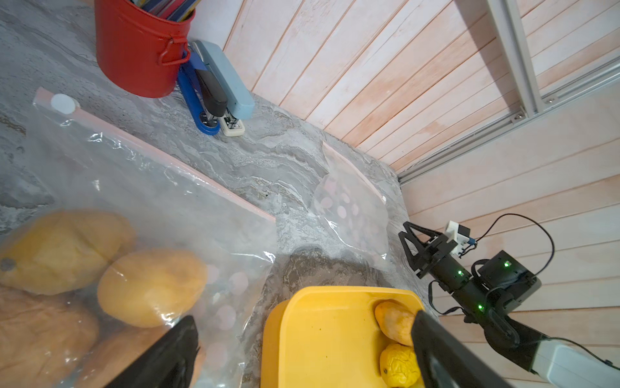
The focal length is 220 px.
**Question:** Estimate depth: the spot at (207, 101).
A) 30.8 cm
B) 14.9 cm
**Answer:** A

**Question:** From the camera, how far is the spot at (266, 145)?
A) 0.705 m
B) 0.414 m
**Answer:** B

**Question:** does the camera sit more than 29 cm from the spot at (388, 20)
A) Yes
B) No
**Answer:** A

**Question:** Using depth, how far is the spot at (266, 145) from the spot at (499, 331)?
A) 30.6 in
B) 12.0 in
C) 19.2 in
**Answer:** C

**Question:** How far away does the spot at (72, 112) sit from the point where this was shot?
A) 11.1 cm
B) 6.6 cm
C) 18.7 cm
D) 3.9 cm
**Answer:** C

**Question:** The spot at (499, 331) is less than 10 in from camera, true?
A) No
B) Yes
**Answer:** A

